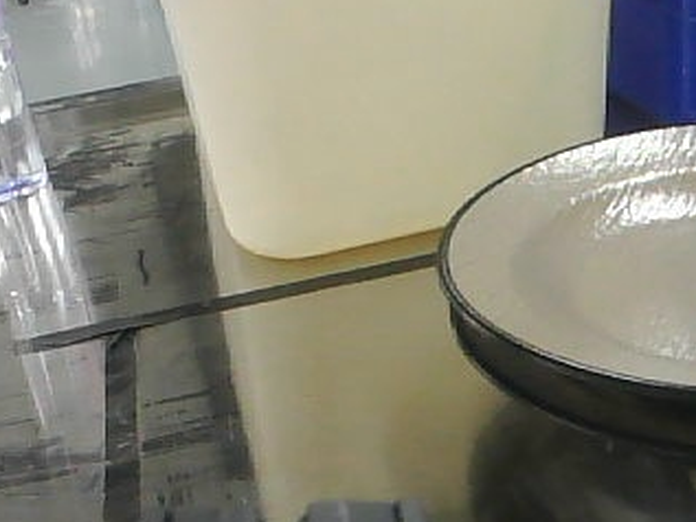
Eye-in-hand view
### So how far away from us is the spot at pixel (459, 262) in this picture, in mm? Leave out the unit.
430

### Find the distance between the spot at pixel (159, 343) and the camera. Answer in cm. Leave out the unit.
54.5

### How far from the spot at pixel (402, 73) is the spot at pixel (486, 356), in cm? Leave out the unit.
20.9

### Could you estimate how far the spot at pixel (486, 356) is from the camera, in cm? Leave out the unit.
39.5

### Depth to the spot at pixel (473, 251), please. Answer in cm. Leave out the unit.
43.8

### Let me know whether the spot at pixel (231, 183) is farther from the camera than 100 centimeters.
No.

